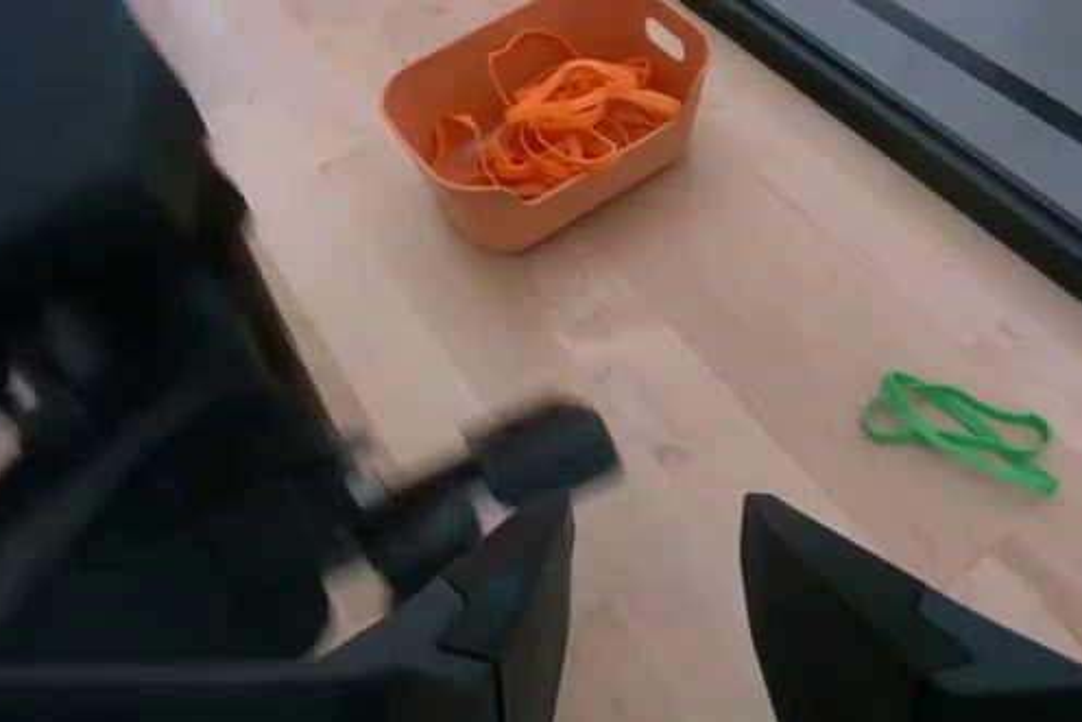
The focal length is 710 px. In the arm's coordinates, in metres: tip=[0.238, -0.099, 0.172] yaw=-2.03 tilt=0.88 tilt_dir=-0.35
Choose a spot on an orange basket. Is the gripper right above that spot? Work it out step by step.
Orange basket: at (633, 35)
Going straight down, the gripper lands at: (691, 682)
Offset right in the image ≈ -0.010 m
Offset up in the image ≈ 0.323 m
Image right, in the arm's axes = (cos(yaw), sin(yaw)) = (cos(-2.03), sin(-2.03)) = (-0.443, -0.896)
Image up, in the arm's axes = (-sin(yaw), cos(yaw)) = (0.896, -0.443)
Move = offset right · image right + offset up · image up = -0.010 · (-0.443, -0.896) + 0.323 · (0.896, -0.443) = (0.294, -0.134) m
Goal = tip + move = (0.238, -0.099) + (0.294, -0.134) = (0.532, -0.233) m
Distance to move = √(0.294² + (-0.134)²) = 0.323 m
Lined up (within 0.02 m)? 0.323 ≥ 0.02, so no
